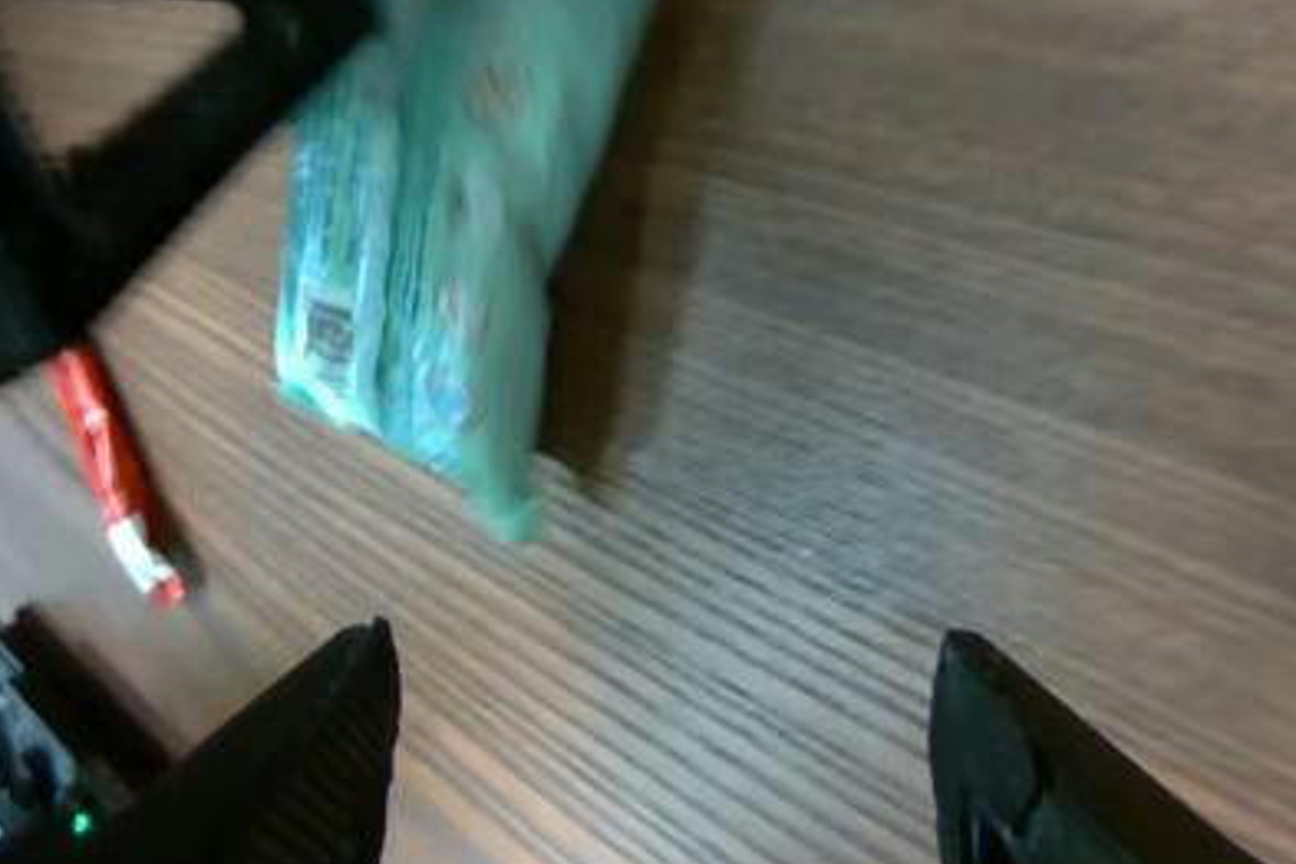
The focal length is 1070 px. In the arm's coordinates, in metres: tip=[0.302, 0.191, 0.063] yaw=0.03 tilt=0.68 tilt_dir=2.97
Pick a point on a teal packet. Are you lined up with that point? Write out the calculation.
Teal packet: pixel (450, 126)
Where the gripper would land if it went straight down: (999, 406)
Offset right in the picture ≈ -0.088 m
Offset up in the picture ≈ 0.034 m
Picture right, in the arm's axes = (cos(yaw), sin(yaw)) = (cos(0.03), sin(0.03)) = (1.000, 0.030)
Picture up, in the arm's axes = (-sin(yaw), cos(yaw)) = (-0.030, 1.000)
Move = offset right × picture right + offset up × picture up = -0.088 × (1.000, 0.030) + 0.034 × (-0.030, 1.000) = (-0.089, 0.031) m
Goal = tip + move = (0.302, 0.191) + (-0.089, 0.031) = (0.213, 0.222) m
Distance to move = √((-0.089)² + 0.031²) = 0.094 m
Lined up (within 0.02 m)? 0.094 ≥ 0.02, so no
